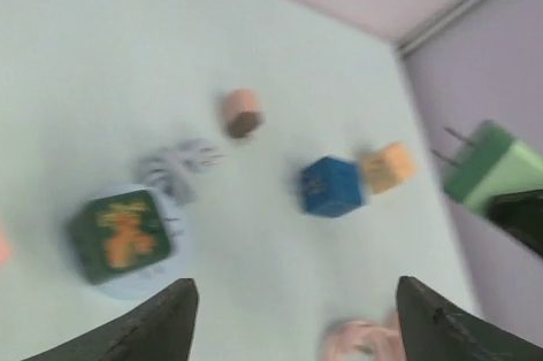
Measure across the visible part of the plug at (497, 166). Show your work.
True size ≈ 4.1 cm
Opposite edges: (468, 209), (517, 138)
Size in pixels = sqrt((517 - 468)^2 + (209 - 138)^2) = 86 px
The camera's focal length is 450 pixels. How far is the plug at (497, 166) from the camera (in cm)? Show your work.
Distance = focal length * true size / size in pixels = 450 * 4.1 / 86 = 21.5 cm
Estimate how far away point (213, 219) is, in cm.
48.6
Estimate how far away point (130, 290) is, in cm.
40.2
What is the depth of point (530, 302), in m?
0.78
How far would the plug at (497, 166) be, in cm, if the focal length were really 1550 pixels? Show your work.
Distance = focal length * true size / size in pixels = 1550 * 4.1 / 86 = 73.9 cm
